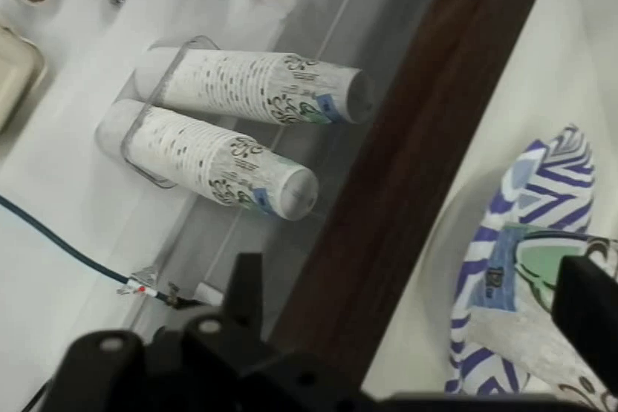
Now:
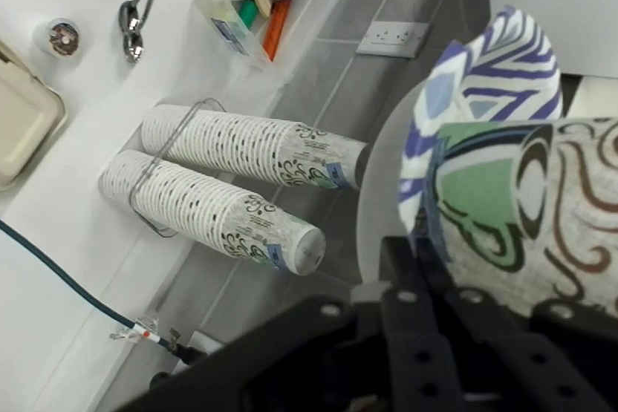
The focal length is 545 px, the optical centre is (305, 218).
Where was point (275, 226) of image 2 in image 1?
[260, 168]
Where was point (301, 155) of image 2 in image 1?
[290, 89]
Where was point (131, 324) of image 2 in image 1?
[125, 279]
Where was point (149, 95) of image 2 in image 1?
[141, 38]
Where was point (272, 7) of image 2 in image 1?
out of view
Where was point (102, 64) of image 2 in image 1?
[83, 8]
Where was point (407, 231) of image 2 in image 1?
moved
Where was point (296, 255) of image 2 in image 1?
[283, 199]
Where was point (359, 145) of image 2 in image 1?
[352, 72]
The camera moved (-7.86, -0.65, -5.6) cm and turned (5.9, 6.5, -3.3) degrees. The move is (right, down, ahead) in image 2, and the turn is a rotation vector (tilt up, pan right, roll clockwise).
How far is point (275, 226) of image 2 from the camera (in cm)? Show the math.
Match in image 1: (260, 168)
Lens distortion: small
Without the rotation = (260, 168) rotated by (-5.9, -6.5, 3.3) degrees = (199, 220)
Disparity in x = 199 - 275 = -76 px
Pixels from centre = 199 - 305 = -106 px
Depth = (focal length * move right - pixels from centre * move ahead) / disparity = (545 * (-7.86) - (-106) * (-5.6)) / (-76) = (-4283.7 - 593.6) / (-76) = -4877.3 / (-76) = 64.2 cm
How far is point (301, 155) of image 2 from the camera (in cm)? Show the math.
Match in image 1: (290, 89)
Lens distortion: small
Without the rotation = (290, 89) rotated by (-5.9, -6.5, 3.3) degrees = (234, 144)
Disparity in x = 234 - 301 = -67 px
Pixels from centre = 234 - 305 = -71 px
Depth = (focal length * move right - pixels from centre * move ahead) / disparity = (545 * (-7.86) - (-71) * (-5.6)) / (-67) = (-4283.7 - 397.6) / (-67) = -4681.3 / (-67) = 69.9 cm
